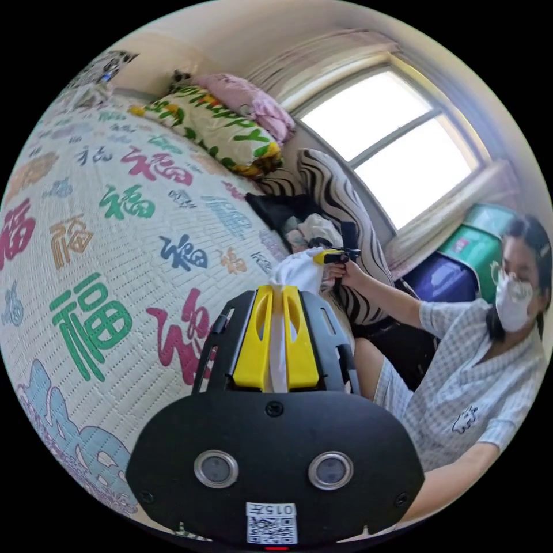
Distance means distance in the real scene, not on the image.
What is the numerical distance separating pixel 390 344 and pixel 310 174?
3.160ft

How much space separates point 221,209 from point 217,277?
0.786 ft

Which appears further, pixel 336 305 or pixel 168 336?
pixel 336 305

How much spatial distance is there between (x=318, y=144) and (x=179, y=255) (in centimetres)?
128.2

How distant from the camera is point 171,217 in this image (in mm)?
252

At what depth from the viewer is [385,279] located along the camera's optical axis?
0.700 metres

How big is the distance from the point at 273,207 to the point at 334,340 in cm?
66.9

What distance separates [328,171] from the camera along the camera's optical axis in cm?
71.3

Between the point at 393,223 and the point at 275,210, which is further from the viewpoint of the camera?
the point at 393,223

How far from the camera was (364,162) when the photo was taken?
105.9 cm

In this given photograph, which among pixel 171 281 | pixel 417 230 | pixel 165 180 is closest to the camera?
pixel 171 281

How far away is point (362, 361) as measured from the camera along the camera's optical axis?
1.794 ft

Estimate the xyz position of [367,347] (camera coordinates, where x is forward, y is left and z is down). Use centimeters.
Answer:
(58.3, -36.1, 27.0)

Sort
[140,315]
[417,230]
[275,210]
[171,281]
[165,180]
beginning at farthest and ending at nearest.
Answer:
[417,230]
[275,210]
[165,180]
[171,281]
[140,315]

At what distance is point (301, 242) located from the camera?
0.621 m

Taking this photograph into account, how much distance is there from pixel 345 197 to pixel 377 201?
572 millimetres

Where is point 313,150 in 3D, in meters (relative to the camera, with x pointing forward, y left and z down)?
(0.772, -0.201, -0.792)

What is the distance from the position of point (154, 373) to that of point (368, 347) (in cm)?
69.7

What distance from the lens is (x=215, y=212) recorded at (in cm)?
37.5

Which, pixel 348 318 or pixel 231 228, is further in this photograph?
pixel 348 318

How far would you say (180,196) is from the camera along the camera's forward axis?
0.301m

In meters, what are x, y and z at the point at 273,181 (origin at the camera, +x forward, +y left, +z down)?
(0.861, 0.039, -0.605)

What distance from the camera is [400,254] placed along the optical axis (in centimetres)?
93.1
